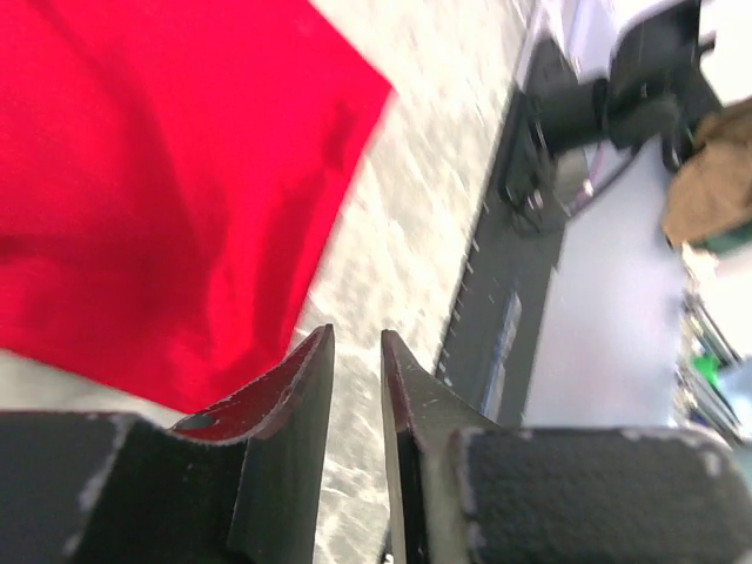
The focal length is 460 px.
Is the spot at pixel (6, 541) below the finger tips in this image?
yes
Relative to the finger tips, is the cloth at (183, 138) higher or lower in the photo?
higher
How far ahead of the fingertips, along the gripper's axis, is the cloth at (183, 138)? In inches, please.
4.5 inches
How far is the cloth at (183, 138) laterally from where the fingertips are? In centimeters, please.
left by 8.9 centimeters
